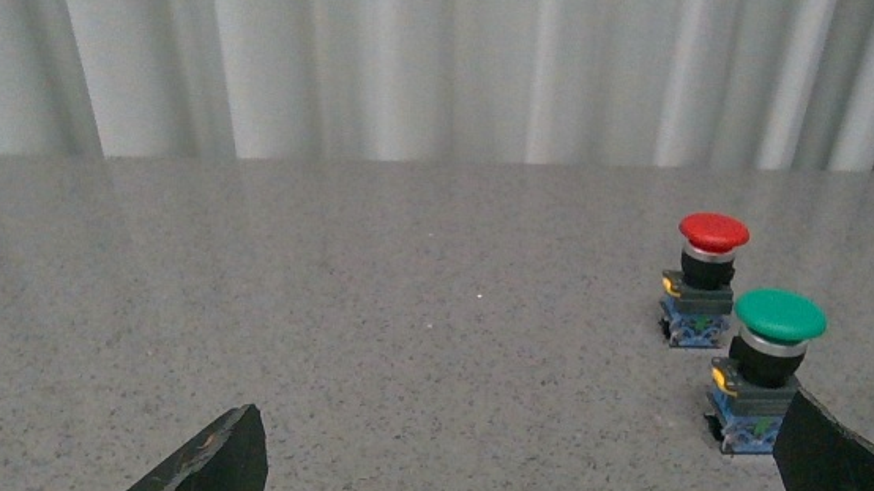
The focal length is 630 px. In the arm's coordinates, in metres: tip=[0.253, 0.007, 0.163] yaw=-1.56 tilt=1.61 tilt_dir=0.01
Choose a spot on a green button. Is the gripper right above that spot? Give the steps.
Green button: at (778, 316)
Spot straight below the gripper: below the picture
Error right in the picture ≈ 0.137 m
Error up in the picture ≈ 0.161 m
Picture right, in the arm's axes = (cos(yaw), sin(yaw)) = (cos(-1.56), sin(-1.56)) = (0.011, -1.000)
Picture up, in the arm's axes = (-sin(yaw), cos(yaw)) = (1.000, 0.011)
Move = error right × picture right + error up × picture up = 0.137 × (0.011, -1.000) + 0.161 × (1.000, 0.011) = (0.163, -0.135) m
New position = tip + move = (0.253, 0.007) + (0.163, -0.135) = (0.416, -0.128) m
Distance to move = √(0.163² + (-0.135)²) = 0.212 m
Lined up (within 0.02 m)? 0.212 ≥ 0.02, so no
